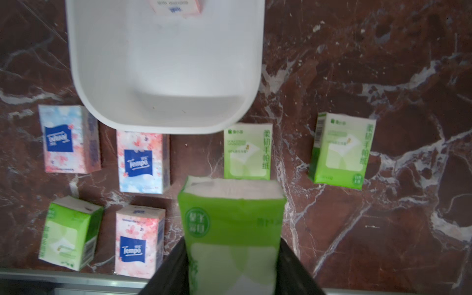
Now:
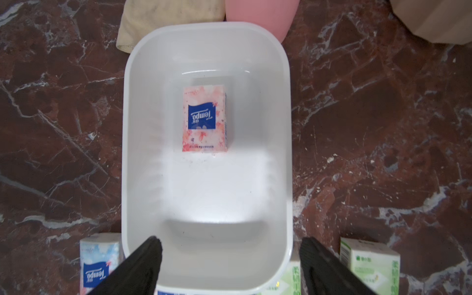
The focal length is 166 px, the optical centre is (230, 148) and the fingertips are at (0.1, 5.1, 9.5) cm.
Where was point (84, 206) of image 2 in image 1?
[45, 80]
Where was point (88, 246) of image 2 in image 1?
[47, 109]
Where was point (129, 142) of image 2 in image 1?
out of view
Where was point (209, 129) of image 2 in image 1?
out of view
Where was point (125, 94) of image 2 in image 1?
out of view
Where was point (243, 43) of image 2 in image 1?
out of view
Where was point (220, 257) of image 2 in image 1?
[187, 122]
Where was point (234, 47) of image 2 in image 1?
out of view
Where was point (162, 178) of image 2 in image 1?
[127, 44]
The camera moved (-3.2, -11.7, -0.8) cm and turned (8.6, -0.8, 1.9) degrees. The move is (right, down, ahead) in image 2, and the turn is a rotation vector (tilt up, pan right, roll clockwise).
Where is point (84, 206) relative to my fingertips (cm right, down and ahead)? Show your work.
Match in image 1: (45, 80)
Lens distortion: small, but non-square pixels can throw off triangulation
Depth: about 23.3 cm
Right of the camera: about -20.5 cm
Down from the camera: about 7.6 cm
From the fingertips = (right, down, depth) - fingertips = (-20.5, 7.6, 23.3) - (0.1, 5.1, 9.5) = (-20.6, 2.5, 13.8) cm
Between the fingers? no
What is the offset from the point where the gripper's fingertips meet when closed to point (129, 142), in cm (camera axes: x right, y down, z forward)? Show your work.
Match in image 1: out of view, so can't triangulate
Depth: about 16.6 cm
Right of the camera = (x - centre x) * depth / focal length = (129 - 230) * 16.6 / 166 = -10.1 cm
Down from the camera = (y - centre y) * depth / focal length = (142 - 148) * 16.6 / 166 = -0.6 cm
From the fingertips = (right, down, depth) - fingertips = (-10.1, -0.6, 16.6) - (0.1, 5.1, 9.5) = (-10.2, -5.7, 7.1) cm
Between the fingers? no
